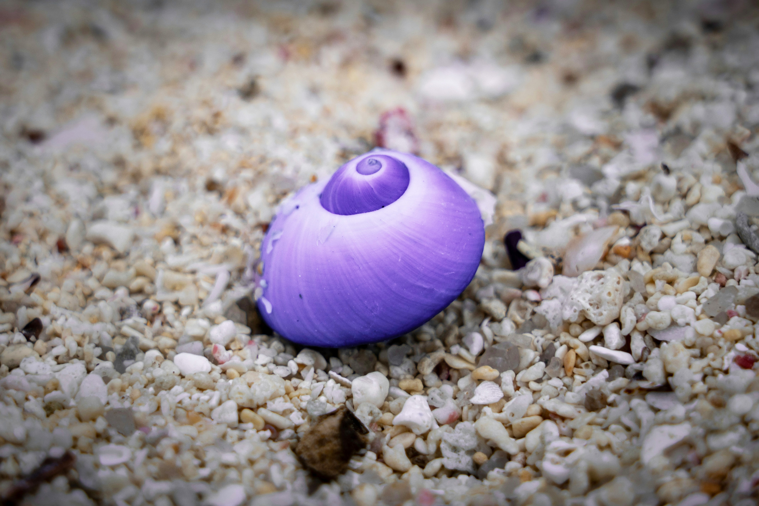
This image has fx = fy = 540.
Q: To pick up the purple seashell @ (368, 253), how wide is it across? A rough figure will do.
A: 1 inch
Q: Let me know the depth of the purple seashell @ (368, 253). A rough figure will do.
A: 2 inches
